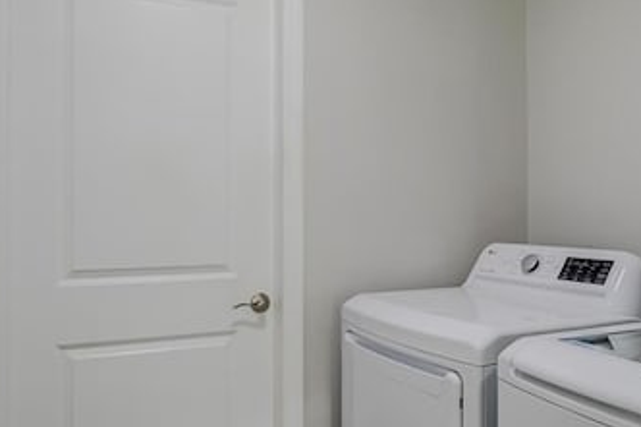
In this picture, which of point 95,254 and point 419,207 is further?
point 419,207

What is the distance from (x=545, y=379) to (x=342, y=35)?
1.38m

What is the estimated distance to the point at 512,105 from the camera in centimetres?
237

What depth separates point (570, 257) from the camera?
6.00ft

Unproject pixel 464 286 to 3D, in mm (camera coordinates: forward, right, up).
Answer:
(2146, 543, -273)

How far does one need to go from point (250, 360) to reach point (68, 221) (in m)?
0.75

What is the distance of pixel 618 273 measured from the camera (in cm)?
165

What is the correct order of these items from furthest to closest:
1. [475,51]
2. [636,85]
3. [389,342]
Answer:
[475,51] → [636,85] → [389,342]

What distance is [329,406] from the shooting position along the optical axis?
2.05 m

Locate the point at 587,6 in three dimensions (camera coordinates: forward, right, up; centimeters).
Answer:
(211, 102, 79)

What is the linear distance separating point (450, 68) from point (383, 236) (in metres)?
0.73

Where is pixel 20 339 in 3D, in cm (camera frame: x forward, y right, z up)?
(172, -87, -36)

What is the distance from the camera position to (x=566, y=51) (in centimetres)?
221

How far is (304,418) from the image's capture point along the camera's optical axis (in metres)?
2.00

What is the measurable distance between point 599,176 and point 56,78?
6.17ft

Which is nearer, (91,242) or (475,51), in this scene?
(91,242)

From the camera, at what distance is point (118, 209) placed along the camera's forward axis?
1.82m

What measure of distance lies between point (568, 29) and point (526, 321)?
4.34 feet

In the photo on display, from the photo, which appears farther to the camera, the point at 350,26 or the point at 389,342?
the point at 350,26

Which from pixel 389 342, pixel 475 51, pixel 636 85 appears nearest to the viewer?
pixel 389 342

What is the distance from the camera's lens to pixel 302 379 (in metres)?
1.99

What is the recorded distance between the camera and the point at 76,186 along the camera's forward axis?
1772 millimetres

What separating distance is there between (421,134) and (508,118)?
0.45 m
